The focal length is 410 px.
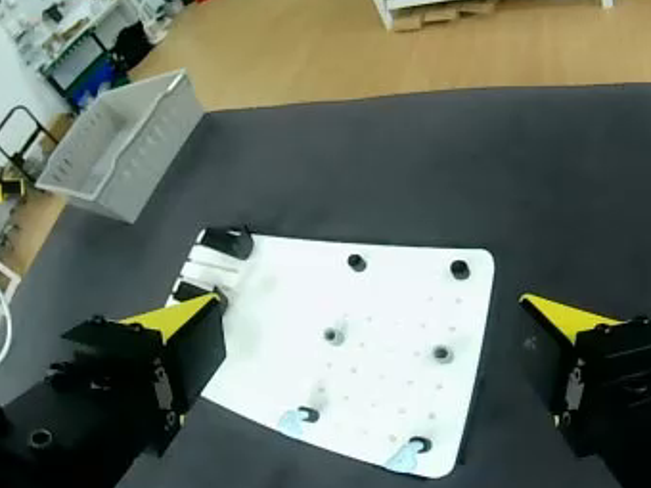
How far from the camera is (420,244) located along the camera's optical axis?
305 millimetres

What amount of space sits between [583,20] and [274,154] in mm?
1640

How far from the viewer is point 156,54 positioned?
3.630m

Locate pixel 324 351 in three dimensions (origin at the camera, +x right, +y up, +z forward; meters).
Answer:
(-0.002, -0.080, 0.294)

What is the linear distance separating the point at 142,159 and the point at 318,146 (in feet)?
0.877

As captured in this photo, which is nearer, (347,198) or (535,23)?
(347,198)

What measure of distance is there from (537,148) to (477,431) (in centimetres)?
22.5

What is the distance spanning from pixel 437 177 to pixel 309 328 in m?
0.163

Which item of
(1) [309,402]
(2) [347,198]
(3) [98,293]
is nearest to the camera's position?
(1) [309,402]

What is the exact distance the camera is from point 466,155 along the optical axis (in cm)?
32.5

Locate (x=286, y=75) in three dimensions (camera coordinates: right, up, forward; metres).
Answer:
(-0.231, 0.903, 2.067)

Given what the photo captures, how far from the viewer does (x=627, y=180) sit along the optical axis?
0.239 meters

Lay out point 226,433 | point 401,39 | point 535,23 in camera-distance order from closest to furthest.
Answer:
1. point 226,433
2. point 535,23
3. point 401,39

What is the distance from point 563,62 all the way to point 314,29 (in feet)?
5.069

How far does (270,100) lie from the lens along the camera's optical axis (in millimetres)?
1996

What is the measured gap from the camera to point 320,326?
1.005 ft

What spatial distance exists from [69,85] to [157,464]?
13.658ft

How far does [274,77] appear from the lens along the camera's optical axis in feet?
6.967

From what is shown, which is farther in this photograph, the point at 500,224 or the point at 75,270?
the point at 75,270

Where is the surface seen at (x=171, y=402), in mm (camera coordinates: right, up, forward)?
(-36, -38, 84)

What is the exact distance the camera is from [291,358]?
0.303 meters

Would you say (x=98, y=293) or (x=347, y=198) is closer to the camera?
(x=347, y=198)

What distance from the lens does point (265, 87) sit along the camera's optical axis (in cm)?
211.0
